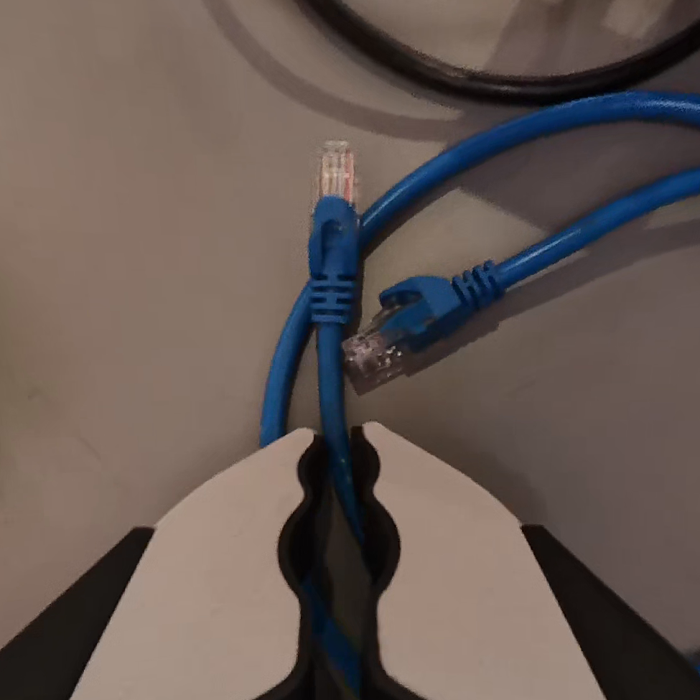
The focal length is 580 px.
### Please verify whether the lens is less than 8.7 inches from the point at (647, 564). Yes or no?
yes

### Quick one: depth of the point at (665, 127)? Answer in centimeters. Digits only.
16.4

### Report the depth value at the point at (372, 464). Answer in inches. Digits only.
4.4

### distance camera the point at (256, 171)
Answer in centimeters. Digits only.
17.2

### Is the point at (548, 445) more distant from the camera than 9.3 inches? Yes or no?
no

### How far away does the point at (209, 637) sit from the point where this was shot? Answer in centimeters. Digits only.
6.9

